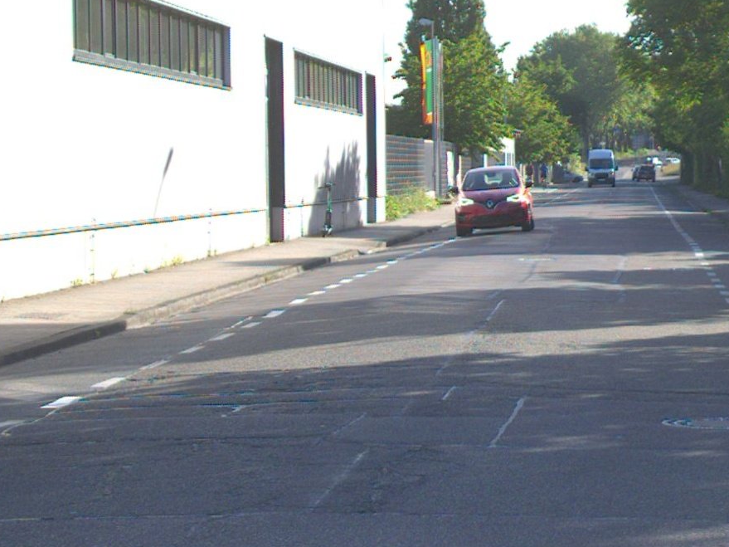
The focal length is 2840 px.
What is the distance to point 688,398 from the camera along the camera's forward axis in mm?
19432

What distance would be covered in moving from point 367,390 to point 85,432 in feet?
10.1

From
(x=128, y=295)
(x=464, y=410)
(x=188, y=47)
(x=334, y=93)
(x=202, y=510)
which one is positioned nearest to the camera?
(x=202, y=510)

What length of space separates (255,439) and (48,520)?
3602 millimetres

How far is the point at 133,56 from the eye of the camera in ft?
136

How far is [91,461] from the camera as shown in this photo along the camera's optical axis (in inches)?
624

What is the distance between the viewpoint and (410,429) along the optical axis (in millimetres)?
16953

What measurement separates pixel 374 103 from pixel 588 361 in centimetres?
5476

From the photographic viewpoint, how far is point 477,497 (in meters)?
13.7

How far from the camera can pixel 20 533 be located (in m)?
12.6

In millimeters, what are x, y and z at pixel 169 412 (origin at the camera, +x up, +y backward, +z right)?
(-913, -18869, -1283)

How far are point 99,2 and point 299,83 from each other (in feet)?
75.0

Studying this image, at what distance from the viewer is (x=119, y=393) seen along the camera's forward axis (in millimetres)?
20745

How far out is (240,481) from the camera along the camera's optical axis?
14.6 meters

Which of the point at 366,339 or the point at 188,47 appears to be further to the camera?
the point at 188,47

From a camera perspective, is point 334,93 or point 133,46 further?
point 334,93

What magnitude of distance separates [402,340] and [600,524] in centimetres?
1309

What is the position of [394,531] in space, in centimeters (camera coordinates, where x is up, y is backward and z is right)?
(-111, -1232, 13)

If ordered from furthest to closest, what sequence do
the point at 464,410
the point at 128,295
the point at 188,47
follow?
1. the point at 188,47
2. the point at 128,295
3. the point at 464,410

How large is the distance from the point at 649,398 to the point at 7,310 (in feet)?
44.4

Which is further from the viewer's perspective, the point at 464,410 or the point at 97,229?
the point at 97,229

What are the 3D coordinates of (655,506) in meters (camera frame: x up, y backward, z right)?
(-1.09, -13.39, 1.37)

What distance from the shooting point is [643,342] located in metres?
25.3
